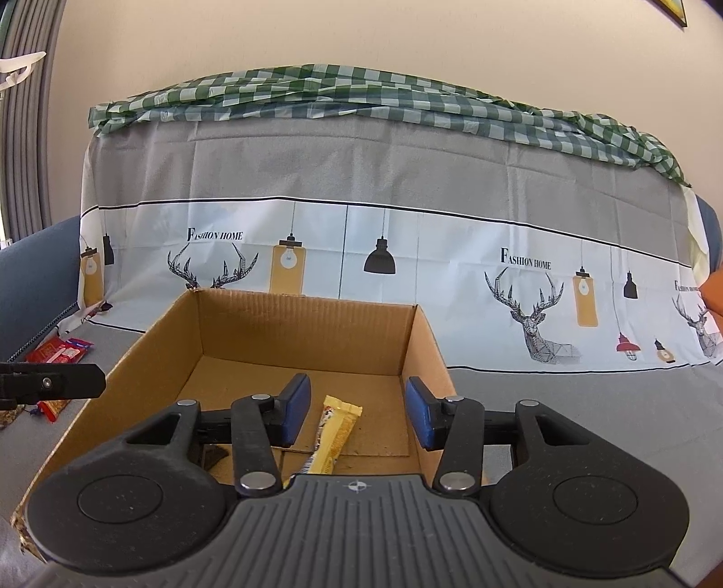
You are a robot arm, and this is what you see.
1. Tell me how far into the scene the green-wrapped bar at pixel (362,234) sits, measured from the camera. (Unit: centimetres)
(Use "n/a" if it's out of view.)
n/a
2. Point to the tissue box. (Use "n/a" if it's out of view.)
n/a
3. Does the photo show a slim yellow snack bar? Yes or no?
Yes.
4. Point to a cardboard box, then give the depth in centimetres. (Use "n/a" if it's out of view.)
(136,362), 26.0 centimetres
